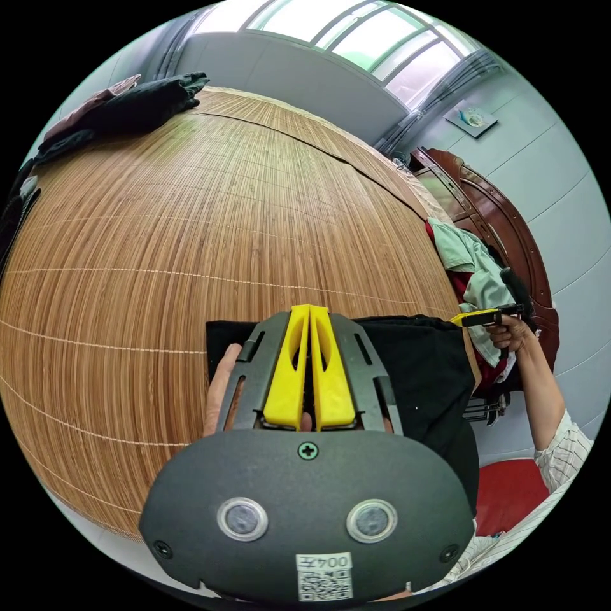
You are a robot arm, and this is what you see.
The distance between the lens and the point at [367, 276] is ten inches.
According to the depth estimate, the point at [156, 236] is five inches from the camera.
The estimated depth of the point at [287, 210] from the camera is eight inches.
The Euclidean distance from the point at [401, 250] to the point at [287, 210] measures eleven inches.
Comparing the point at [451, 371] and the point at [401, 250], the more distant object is the point at [401, 250].
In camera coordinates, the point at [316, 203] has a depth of ten inches.
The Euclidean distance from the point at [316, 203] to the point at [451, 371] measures fourteen inches.
